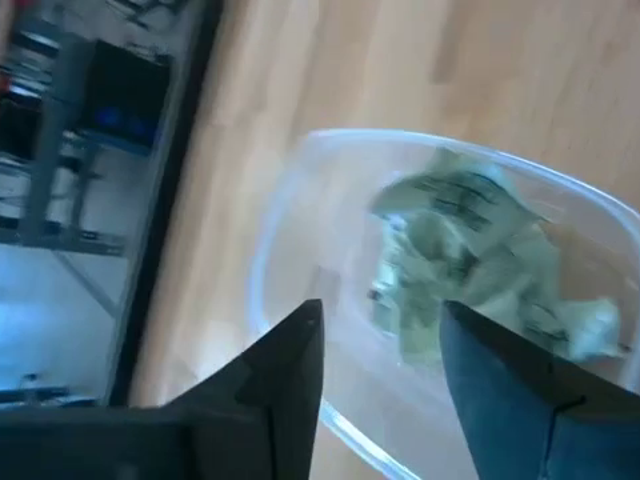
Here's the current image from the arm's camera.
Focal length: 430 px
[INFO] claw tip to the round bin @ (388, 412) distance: 87 mm
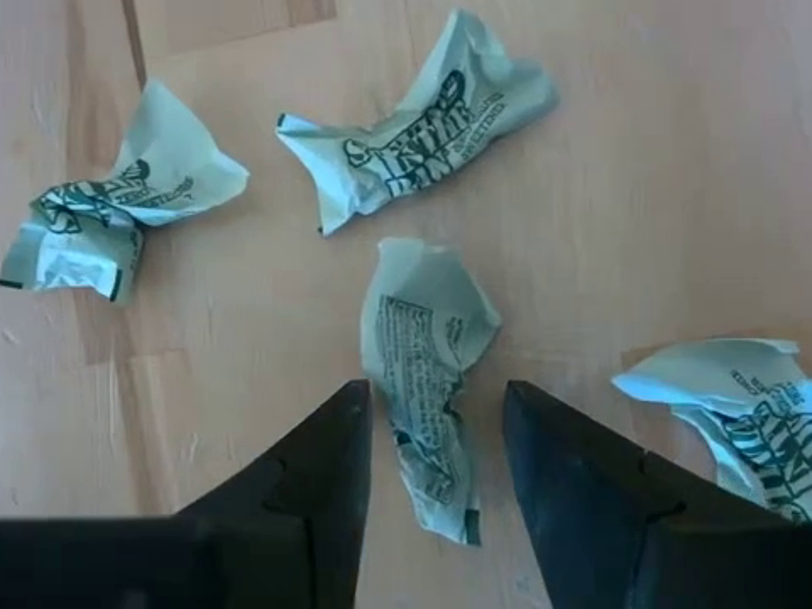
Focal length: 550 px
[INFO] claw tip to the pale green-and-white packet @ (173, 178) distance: 70 mm
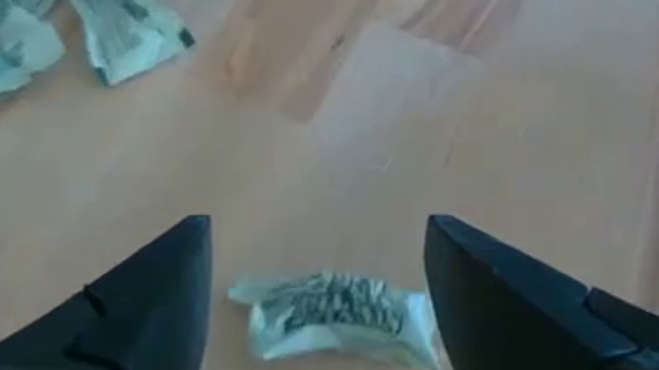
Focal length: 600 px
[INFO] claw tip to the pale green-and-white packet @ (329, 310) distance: 38 mm
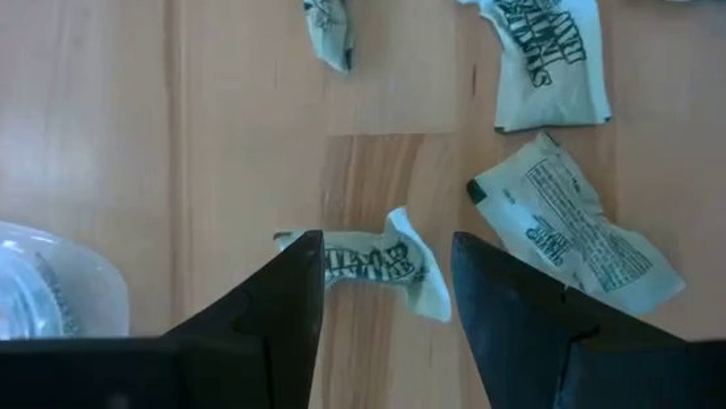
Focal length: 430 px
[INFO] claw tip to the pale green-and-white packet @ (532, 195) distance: 44 mm
